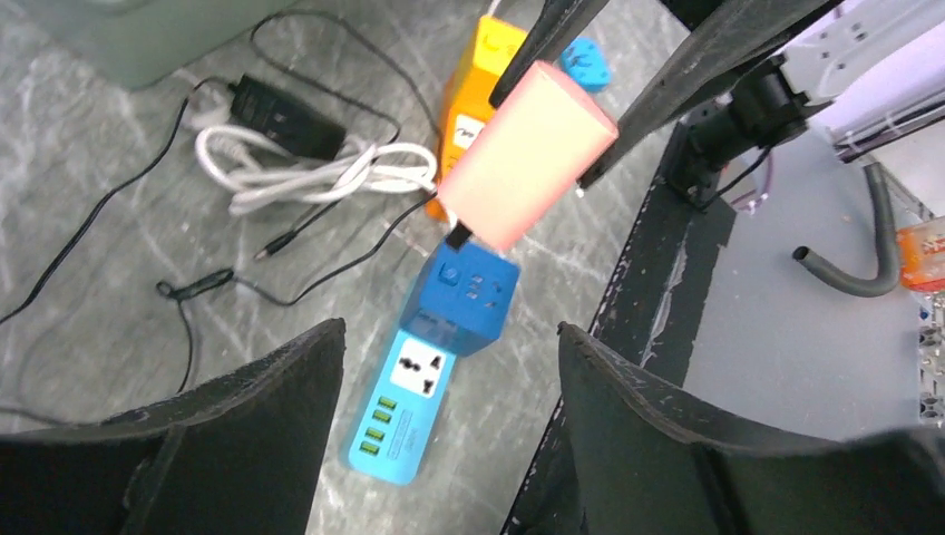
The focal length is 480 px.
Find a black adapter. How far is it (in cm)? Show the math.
Pixel: (266, 110)
Edges: (233, 91), (339, 151)
Span in the image = √((339 - 233)² + (151 - 91)²) = 122 px
True span ≈ 9.2 cm
Distance from the camera = focal length · true span / span in the image = 480 · 9.2 / 122 = 36.2 cm
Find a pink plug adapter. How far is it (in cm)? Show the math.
Pixel: (546, 136)
Edges: (487, 123), (562, 193)
Span in the image = √((562 - 487)² + (193 - 123)²) = 103 px
True span ≈ 2.6 cm
Distance from the camera = focal length · true span / span in the image = 480 · 2.6 / 103 = 12.1 cm
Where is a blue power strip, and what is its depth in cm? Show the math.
Pixel: (391, 434)
Edges: (377, 477), (423, 341)
Span in the image = √((423 - 377)² + (477 - 341)²) = 144 px
True span ≈ 9.7 cm
Distance from the camera = focal length · true span / span in the image = 480 · 9.7 / 144 = 32.3 cm
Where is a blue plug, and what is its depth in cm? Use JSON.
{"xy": [585, 67], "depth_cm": 56.5}
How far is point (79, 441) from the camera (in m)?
0.04
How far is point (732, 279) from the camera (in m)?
0.57
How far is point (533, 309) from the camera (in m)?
0.45
